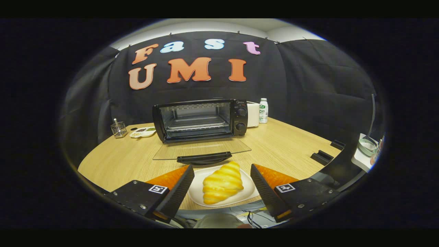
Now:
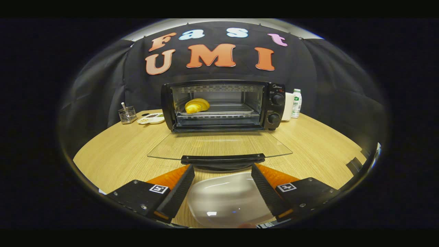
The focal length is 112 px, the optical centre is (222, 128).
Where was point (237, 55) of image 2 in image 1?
[212, 68]
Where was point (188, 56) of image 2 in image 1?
[168, 71]
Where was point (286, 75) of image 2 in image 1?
[257, 84]
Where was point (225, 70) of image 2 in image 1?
[202, 84]
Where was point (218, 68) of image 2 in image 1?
[195, 83]
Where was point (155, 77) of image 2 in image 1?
[138, 92]
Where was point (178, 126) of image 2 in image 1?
[168, 138]
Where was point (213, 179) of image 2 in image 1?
[200, 171]
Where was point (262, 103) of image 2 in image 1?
[230, 115]
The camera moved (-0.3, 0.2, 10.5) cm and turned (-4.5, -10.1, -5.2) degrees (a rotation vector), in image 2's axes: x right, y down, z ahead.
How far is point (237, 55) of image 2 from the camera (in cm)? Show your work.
In image 1: (212, 68)
Lens distortion: too large to triangulate
Estimated depth ≈ 70.2 cm
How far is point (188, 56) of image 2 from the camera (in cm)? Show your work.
In image 1: (168, 71)
Lens distortion: too large to triangulate
Estimated depth ≈ 70.9 cm
